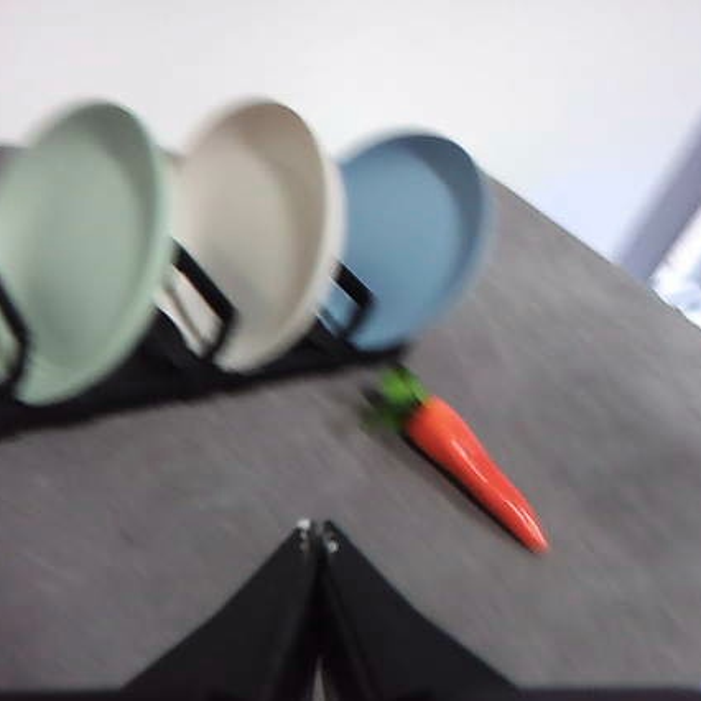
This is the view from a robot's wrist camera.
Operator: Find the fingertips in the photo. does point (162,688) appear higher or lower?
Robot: lower
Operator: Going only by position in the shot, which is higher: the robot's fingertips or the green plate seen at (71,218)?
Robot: the green plate seen at (71,218)
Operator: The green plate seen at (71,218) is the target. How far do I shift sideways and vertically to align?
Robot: left by 16.6 centimeters, up by 0.7 centimeters
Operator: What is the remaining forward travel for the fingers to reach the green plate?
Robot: 40.2 centimeters
